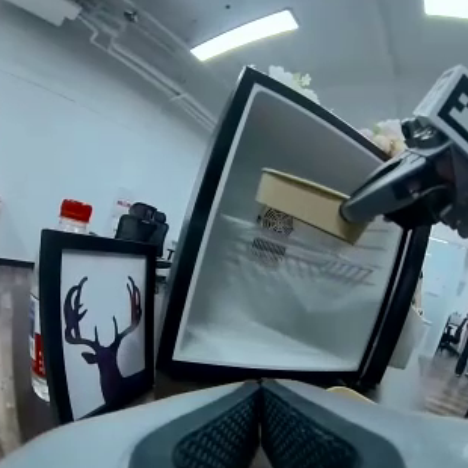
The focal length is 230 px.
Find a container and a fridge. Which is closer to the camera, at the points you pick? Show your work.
Container: pixel (305, 204), depth ~ 27.1 cm
Fridge: pixel (290, 263), depth ~ 58.6 cm
Comparison: 27.1 < 58.6
Closer: container
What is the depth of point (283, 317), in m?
0.587
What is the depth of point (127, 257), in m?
0.247
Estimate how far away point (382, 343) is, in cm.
43.6
